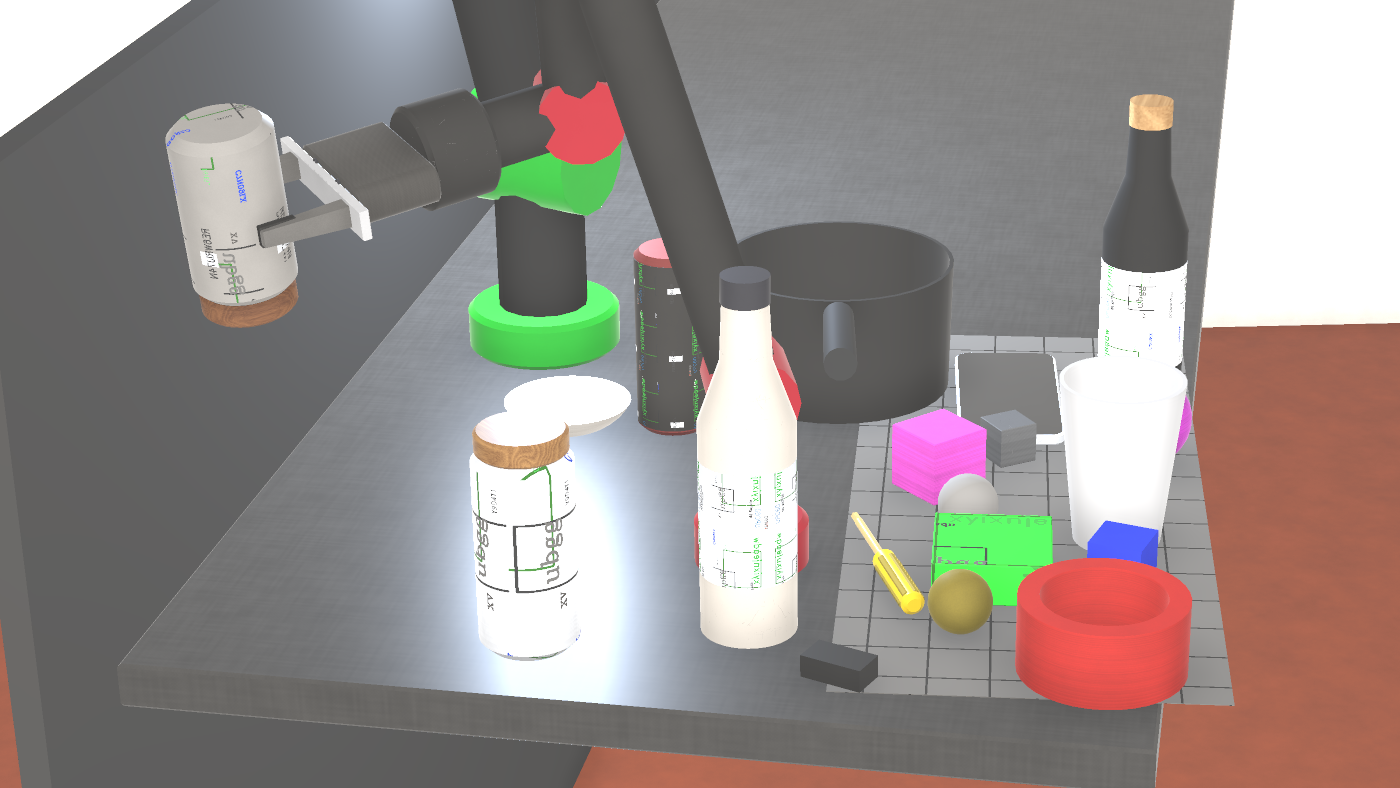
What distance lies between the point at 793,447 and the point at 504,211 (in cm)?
50.6

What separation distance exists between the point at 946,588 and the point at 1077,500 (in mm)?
155

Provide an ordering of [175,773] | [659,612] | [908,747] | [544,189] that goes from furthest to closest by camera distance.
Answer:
[544,189] → [175,773] → [659,612] → [908,747]

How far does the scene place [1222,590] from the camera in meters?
3.562

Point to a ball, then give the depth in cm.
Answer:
(960, 601), 169.8 cm

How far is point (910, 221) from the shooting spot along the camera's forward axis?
95.32 inches

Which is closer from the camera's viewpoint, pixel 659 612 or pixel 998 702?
pixel 998 702

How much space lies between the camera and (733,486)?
166.9 centimetres

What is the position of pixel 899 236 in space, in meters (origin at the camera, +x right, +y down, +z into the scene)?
(0.150, -0.119, 2.121)

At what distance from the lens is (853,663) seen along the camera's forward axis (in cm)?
165.9

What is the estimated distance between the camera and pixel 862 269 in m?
2.145

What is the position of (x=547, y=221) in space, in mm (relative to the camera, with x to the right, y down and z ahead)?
(-114, -129, 2103)

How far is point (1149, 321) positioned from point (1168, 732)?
1.347 meters

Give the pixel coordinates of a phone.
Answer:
(1011, 390)

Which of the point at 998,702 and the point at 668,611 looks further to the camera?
the point at 668,611

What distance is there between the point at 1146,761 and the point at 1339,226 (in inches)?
113.08

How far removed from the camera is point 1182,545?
1829 mm

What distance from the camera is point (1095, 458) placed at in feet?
5.865

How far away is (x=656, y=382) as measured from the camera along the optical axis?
78.37 inches
